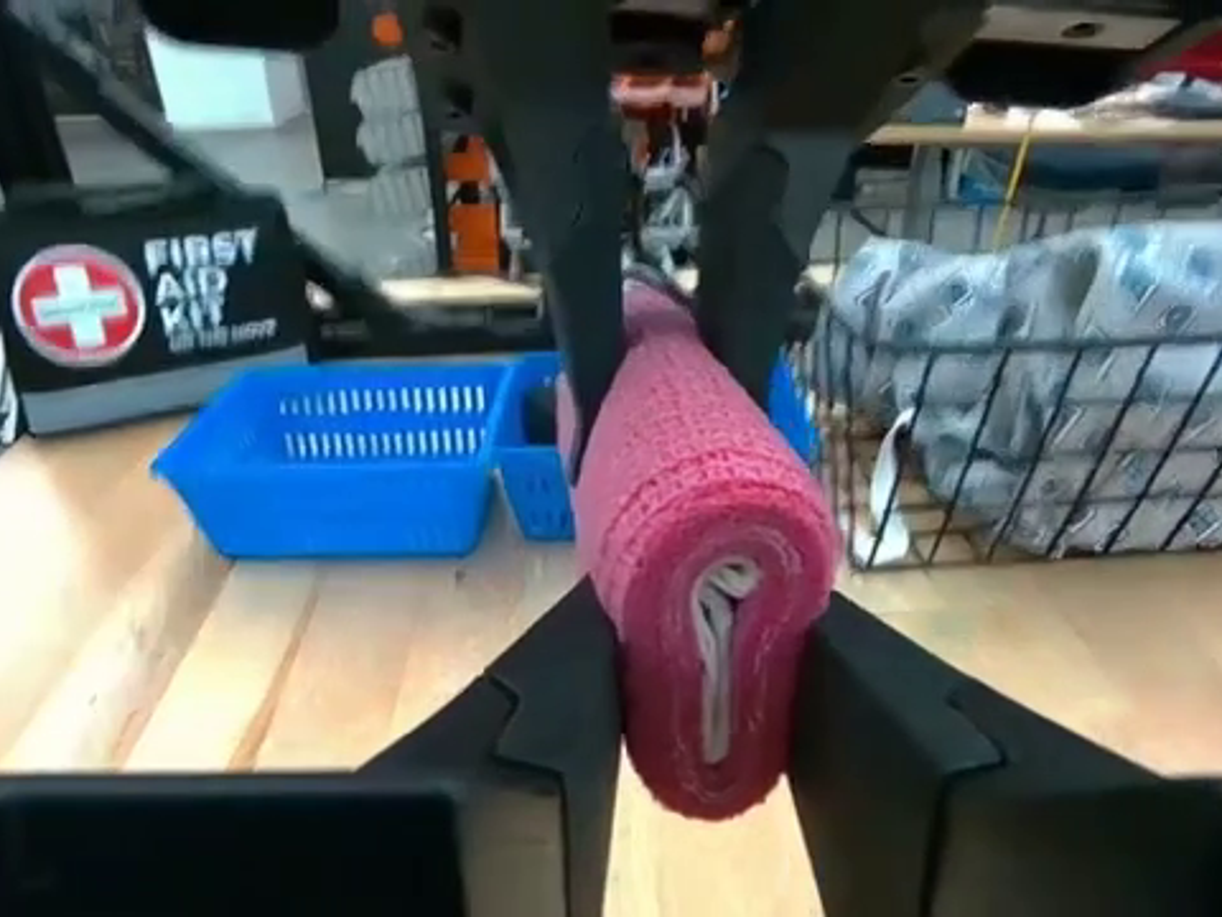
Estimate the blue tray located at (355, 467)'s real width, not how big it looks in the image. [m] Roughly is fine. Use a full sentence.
The blue tray located at (355, 467) is roughly 0.15 metres across.

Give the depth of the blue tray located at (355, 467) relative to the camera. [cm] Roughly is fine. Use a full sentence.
The blue tray located at (355, 467) lies at roughly 36 centimetres from the camera.

